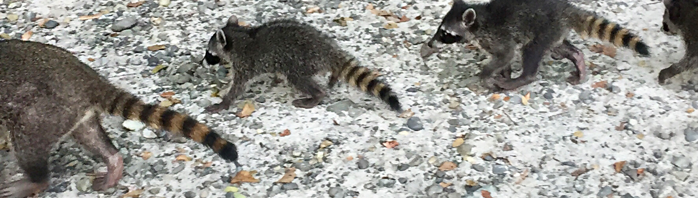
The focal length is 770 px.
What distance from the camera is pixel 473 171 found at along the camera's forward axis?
4.13 meters

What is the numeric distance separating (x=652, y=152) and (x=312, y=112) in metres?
1.89

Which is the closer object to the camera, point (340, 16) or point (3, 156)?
point (3, 156)

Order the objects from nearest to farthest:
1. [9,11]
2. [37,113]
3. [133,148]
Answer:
1. [37,113]
2. [133,148]
3. [9,11]

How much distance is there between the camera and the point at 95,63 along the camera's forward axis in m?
4.89

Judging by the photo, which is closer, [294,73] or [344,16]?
[294,73]

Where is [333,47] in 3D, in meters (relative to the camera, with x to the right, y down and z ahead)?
(-0.09, -0.31, 4.53)

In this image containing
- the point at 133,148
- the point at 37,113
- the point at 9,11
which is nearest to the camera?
the point at 37,113

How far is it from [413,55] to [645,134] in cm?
149

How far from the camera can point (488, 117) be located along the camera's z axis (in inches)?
178

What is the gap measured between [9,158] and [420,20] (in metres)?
2.81

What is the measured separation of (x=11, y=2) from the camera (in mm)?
5441

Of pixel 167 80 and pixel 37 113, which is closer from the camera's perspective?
pixel 37 113

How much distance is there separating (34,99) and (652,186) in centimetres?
311

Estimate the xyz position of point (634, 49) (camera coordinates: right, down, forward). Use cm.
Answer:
(166, -29, 454)

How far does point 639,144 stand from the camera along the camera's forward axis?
170 inches

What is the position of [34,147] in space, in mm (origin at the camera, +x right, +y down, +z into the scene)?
(-1494, 231, 3588)

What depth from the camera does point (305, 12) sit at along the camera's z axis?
545cm

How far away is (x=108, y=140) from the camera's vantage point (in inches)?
154

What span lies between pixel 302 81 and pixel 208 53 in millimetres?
618

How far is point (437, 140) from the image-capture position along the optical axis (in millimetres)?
4340

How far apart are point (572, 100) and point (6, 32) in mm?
3732

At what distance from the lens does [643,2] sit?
5525mm
